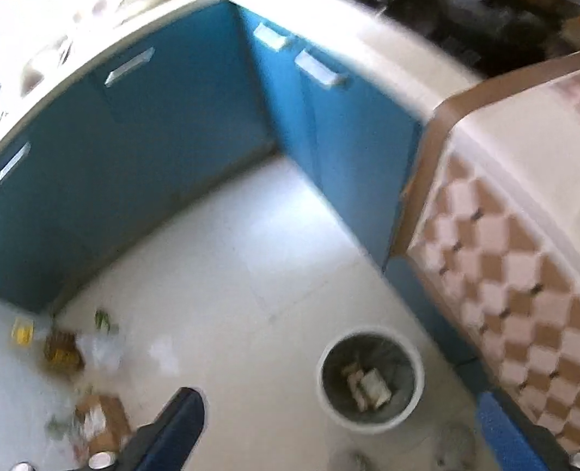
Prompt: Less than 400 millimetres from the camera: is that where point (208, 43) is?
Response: No.

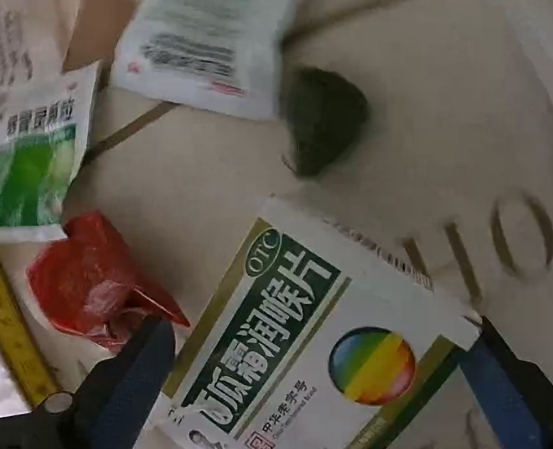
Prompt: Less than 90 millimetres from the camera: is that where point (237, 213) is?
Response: No.

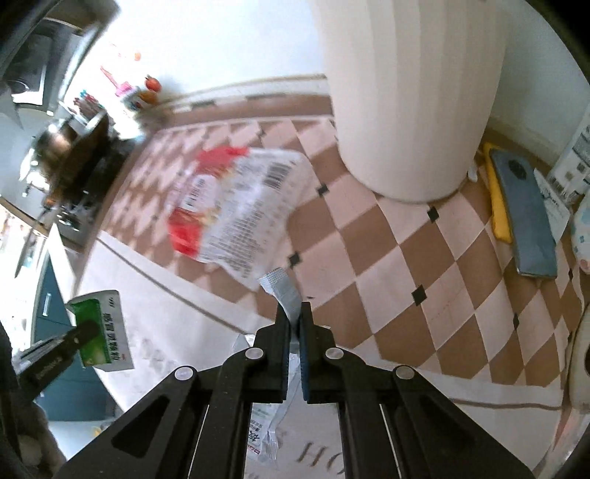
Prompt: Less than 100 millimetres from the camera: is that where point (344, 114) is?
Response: No.

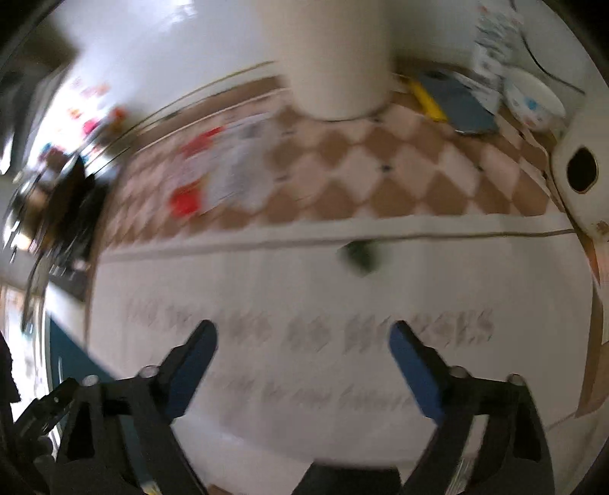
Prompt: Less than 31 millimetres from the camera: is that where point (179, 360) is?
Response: No.

